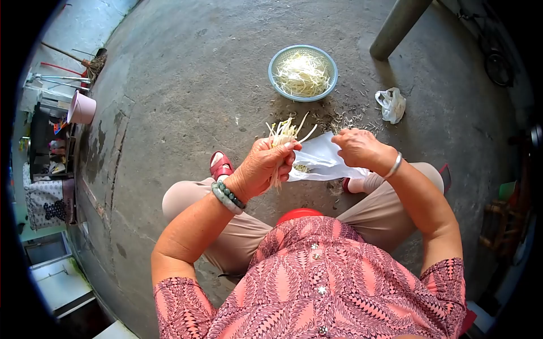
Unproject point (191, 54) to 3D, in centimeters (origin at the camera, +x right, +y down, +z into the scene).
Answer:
(-54.1, -70.3, 82.6)

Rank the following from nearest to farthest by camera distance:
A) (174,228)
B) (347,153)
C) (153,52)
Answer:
(174,228), (347,153), (153,52)

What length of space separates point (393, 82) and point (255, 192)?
935 mm

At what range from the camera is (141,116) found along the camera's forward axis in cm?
87.2

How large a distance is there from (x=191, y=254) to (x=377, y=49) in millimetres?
1053

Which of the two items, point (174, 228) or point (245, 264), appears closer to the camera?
point (174, 228)

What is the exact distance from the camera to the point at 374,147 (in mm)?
287

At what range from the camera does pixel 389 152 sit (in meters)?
0.271

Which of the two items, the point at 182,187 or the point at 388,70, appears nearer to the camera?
the point at 182,187

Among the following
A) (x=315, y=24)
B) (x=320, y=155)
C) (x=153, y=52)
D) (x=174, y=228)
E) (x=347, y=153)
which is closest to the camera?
(x=174, y=228)

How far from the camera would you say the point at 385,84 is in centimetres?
70.9

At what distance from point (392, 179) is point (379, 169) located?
3.3 cm

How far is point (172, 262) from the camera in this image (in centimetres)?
20.9

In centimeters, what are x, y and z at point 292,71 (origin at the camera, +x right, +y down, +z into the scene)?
(6.2, -39.1, 64.5)

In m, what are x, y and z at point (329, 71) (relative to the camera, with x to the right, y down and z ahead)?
(0.233, -0.417, 0.663)

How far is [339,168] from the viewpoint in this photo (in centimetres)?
56.7

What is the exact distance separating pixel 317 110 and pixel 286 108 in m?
0.141

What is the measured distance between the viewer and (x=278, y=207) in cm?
74.2

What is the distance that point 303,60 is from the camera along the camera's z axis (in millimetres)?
646

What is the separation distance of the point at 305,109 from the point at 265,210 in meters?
0.478

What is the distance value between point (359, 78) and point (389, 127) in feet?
0.929

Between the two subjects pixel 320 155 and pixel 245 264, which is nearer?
pixel 245 264

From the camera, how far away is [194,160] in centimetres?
79.3
